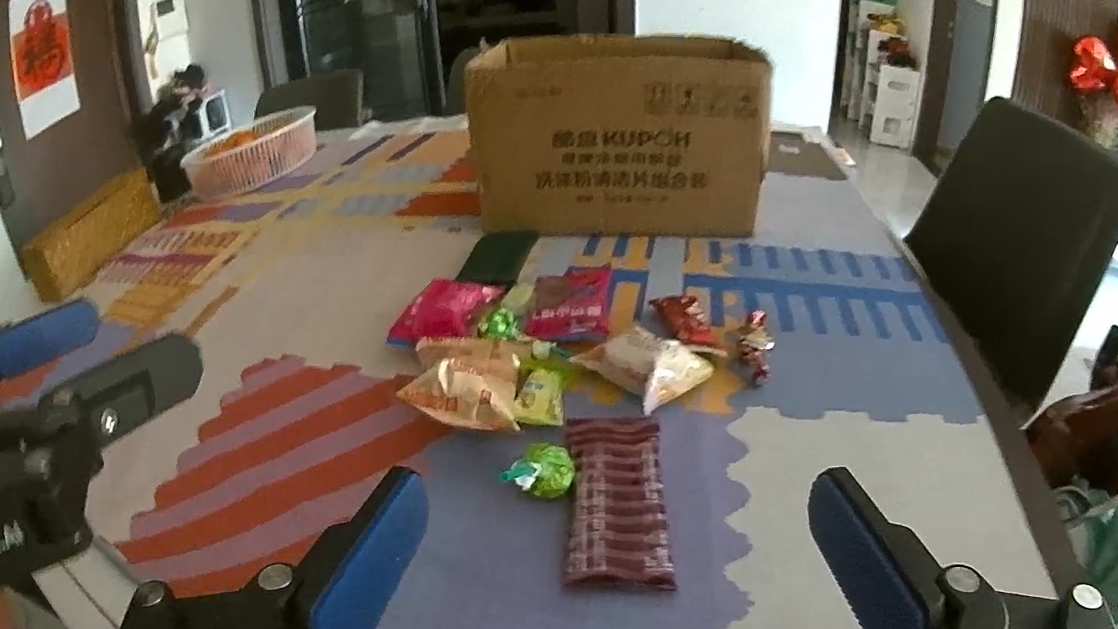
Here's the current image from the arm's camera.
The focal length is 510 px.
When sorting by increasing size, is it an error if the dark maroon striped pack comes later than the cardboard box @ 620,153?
Yes
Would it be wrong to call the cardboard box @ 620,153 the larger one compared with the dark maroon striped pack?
No
